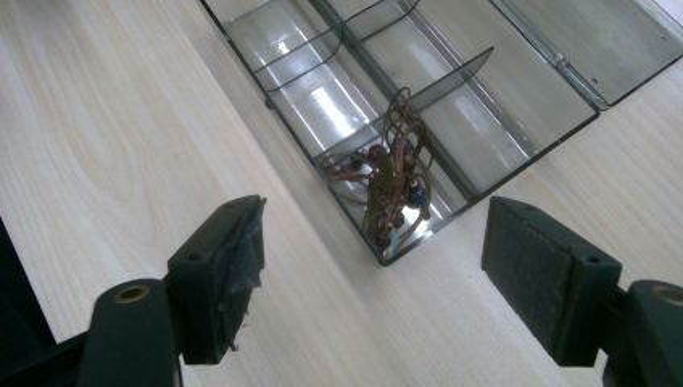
Now find how far the surface at (617, 95) is from the surface at (173, 142).
Answer:
10.6in
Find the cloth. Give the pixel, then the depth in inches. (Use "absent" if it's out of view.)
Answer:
absent
